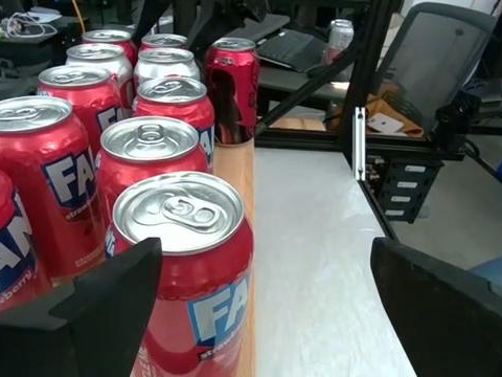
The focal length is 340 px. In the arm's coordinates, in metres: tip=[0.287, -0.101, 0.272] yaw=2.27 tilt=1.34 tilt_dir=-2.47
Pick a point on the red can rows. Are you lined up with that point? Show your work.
Red can rows: at (178, 273)
Where the gripper would land if it went straight down: below the picture
Offset right in the picture ≈ -0.028 m
Offset up in the picture ≈ 0.007 m
Picture right, in the arm's axes = (cos(yaw), sin(yaw)) = (cos(2.27), sin(2.27)) = (-0.644, 0.765)
Picture up, in the arm's axes = (-sin(yaw), cos(yaw)) = (-0.765, -0.644)
Move = offset right · picture right + offset up · picture up = -0.028 · (-0.644, 0.765) + 0.007 · (-0.765, -0.644) = (0.013, -0.026) m
Goal = tip + move = (0.287, -0.101) + (0.013, -0.026) = (0.300, -0.127) m
Length of the move = √(0.013² + (-0.026)²) = 0.029 m
Lined up (within 0.02 m)? 0.029 ≥ 0.02, so no
